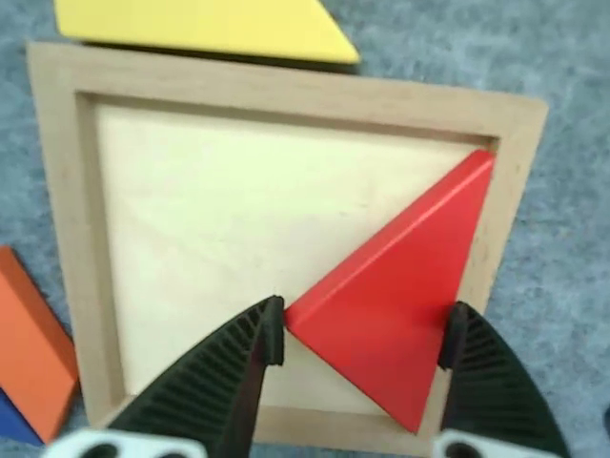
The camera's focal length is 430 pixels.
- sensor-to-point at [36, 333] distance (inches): 5
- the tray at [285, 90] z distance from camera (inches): 4
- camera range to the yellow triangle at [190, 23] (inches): 4
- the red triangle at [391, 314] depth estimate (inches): 5
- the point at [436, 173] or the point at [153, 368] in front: point at [436, 173]
